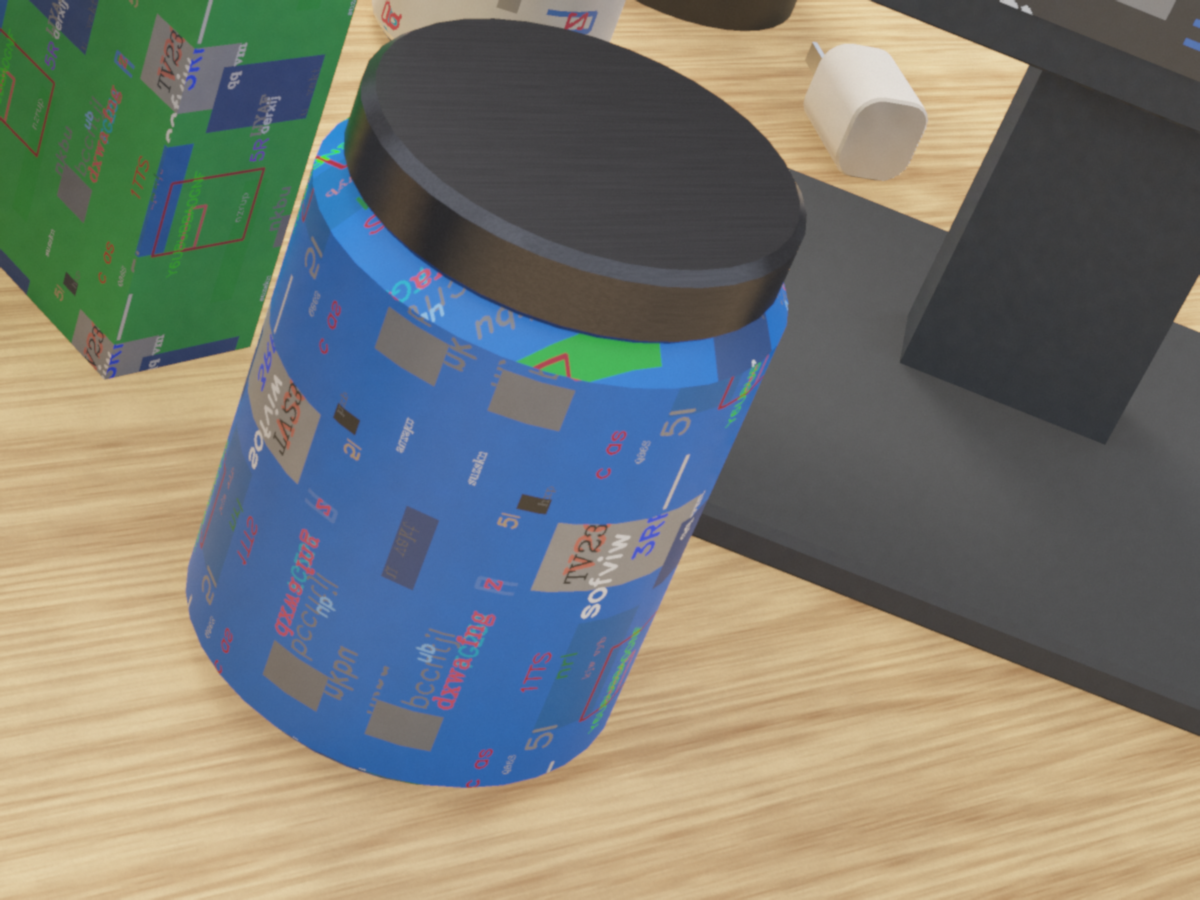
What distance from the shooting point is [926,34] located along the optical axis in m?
0.828

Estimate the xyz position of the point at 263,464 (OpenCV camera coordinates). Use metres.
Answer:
(-0.059, 0.003, 0.453)

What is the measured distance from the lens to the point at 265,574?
457 millimetres

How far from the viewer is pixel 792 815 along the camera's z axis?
505mm

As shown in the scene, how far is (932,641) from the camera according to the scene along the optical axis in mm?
566

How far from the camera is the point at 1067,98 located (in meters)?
0.592

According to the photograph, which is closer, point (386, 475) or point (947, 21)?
point (386, 475)

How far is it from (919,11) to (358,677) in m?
0.217

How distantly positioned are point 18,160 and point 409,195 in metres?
0.163

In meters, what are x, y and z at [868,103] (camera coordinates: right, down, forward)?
(0.075, -0.096, 0.715)

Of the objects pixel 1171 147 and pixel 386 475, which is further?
pixel 1171 147

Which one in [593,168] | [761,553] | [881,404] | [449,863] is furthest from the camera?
[881,404]

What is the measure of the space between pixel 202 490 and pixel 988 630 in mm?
173

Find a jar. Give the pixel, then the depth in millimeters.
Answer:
[489, 400], 419 millimeters

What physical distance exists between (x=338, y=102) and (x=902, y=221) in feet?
0.509

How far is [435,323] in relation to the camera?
0.415m

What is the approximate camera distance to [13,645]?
0.471m

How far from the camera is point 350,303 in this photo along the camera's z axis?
425 mm
